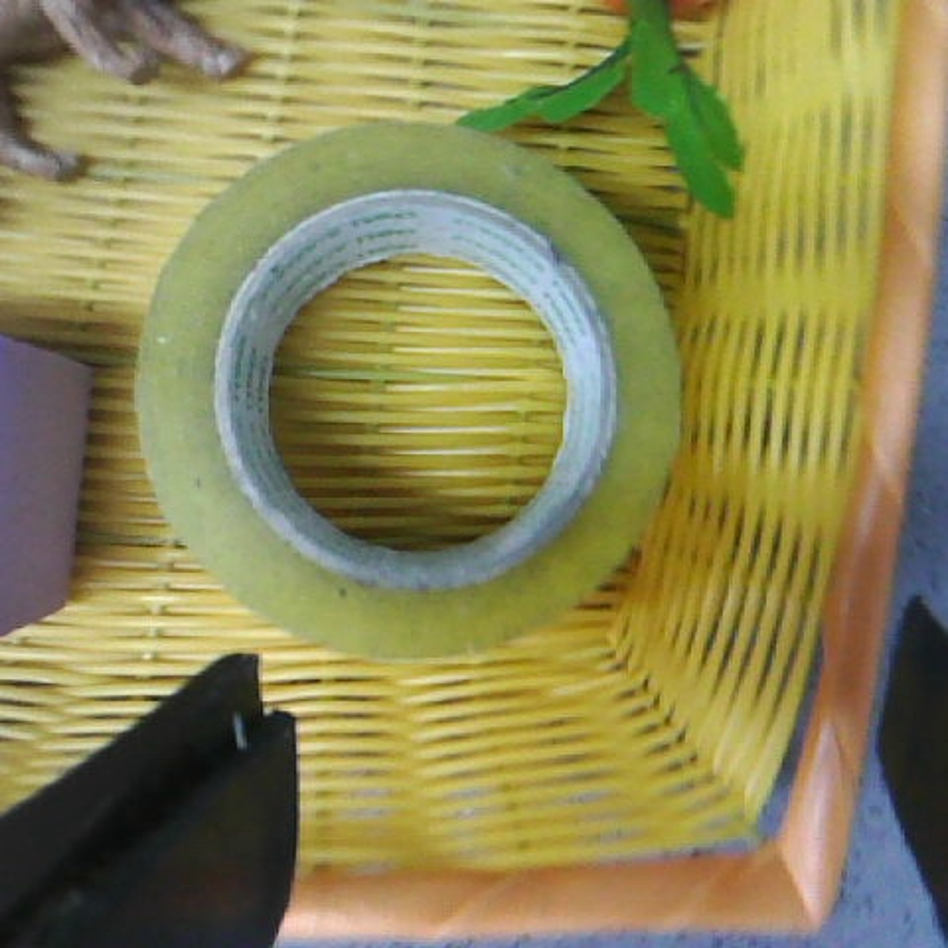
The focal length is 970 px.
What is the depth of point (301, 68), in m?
0.256
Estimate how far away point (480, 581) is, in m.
0.206
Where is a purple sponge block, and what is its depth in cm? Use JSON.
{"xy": [12, 399], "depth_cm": 19.5}
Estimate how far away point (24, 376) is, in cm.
20.1
